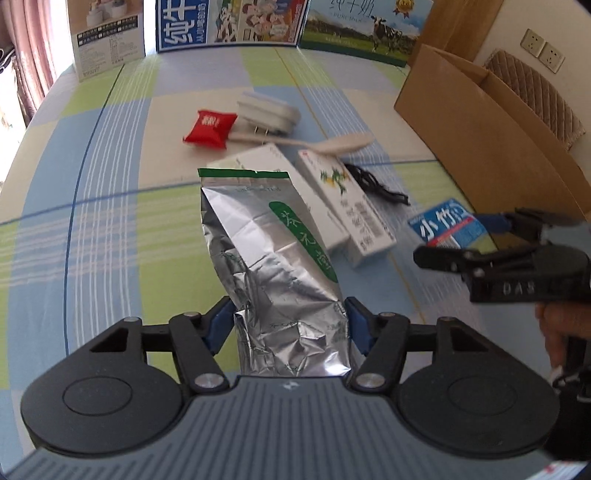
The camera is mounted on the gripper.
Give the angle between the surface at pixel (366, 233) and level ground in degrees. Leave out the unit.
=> 3
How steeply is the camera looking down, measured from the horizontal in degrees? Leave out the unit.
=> 58
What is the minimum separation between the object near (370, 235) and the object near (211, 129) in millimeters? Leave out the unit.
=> 76
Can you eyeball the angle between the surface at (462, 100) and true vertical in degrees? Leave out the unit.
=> 2
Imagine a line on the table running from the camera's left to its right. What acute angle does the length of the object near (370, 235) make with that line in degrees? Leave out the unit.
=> 66
